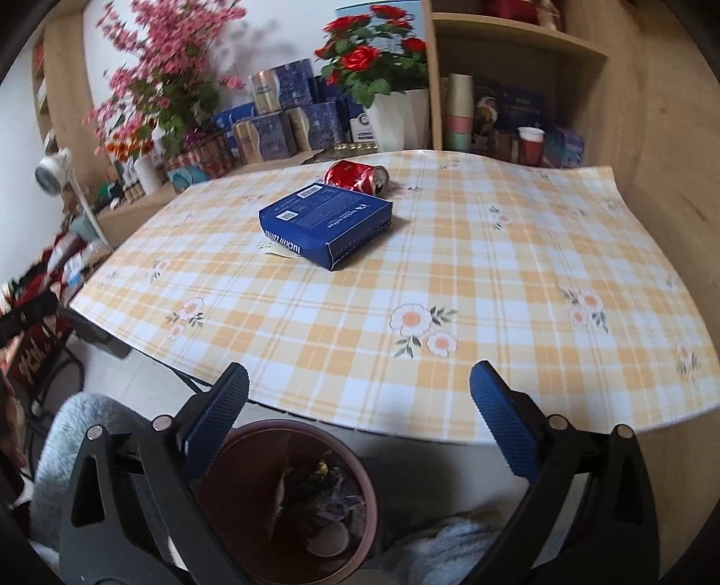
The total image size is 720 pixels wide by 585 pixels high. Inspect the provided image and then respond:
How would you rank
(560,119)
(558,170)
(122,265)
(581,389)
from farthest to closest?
(560,119) → (558,170) → (122,265) → (581,389)

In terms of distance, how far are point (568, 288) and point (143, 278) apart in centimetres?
63.9

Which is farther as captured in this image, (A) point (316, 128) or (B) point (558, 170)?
(A) point (316, 128)

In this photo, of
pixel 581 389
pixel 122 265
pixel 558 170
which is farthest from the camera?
pixel 558 170

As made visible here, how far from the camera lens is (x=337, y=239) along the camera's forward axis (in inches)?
11.65

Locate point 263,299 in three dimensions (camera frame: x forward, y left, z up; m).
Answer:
(0.301, 0.110, -0.013)

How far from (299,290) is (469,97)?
0.570 m

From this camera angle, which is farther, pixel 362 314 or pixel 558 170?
pixel 558 170

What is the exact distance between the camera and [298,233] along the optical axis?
0.313m

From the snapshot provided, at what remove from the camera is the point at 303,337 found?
0.257 metres

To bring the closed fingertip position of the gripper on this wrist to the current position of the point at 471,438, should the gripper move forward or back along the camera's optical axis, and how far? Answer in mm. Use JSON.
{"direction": "forward", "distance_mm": 39}

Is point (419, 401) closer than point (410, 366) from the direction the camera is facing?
Yes

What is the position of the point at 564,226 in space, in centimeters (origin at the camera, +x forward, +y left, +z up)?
(33.8, -31.6, 9.7)

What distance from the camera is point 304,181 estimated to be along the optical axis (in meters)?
0.555

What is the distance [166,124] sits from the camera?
2.743 feet

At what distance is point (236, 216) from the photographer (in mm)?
480

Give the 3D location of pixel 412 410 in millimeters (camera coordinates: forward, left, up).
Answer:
(192, -39, -92)

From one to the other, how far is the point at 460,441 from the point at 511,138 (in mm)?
681

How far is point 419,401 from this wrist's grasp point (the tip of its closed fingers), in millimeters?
95

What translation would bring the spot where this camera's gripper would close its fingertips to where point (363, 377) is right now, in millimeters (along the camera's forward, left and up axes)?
(90, -2, -36)

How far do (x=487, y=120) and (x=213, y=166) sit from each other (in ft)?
2.936

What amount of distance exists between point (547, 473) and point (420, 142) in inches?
27.40

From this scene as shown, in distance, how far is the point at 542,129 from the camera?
626 millimetres

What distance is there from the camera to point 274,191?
21.28 inches

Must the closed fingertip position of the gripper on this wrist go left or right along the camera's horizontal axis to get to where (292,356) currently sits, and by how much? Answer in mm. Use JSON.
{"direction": "left", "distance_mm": 63}

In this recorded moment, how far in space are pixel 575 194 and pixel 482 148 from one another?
0.273 m

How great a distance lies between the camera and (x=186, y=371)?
238 millimetres
